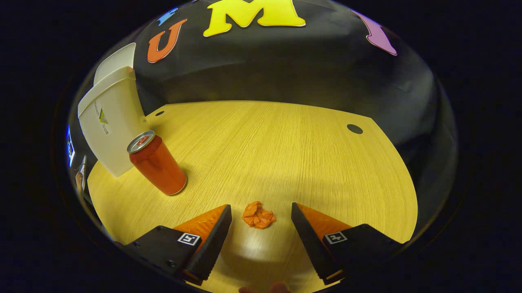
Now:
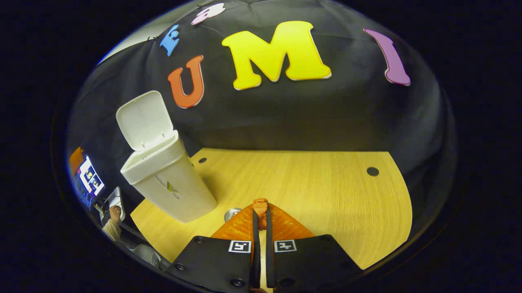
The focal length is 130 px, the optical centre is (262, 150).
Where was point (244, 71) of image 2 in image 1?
[217, 22]
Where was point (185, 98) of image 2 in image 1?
[157, 53]
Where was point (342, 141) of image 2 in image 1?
[315, 92]
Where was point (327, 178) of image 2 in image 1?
[294, 126]
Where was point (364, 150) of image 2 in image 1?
[343, 109]
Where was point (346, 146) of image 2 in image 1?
[320, 100]
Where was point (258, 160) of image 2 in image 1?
[214, 109]
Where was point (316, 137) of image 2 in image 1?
[284, 84]
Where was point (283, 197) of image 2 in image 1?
[231, 141]
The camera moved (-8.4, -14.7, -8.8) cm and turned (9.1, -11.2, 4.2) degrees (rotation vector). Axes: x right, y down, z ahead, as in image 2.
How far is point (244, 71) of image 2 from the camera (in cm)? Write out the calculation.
Same point in image 1: (217, 22)
Lens distortion: too large to triangulate
Estimated depth: about 39.1 cm
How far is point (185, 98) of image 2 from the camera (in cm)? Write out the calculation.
Same point in image 1: (157, 53)
Lens distortion: too large to triangulate
Estimated depth: about 55.2 cm
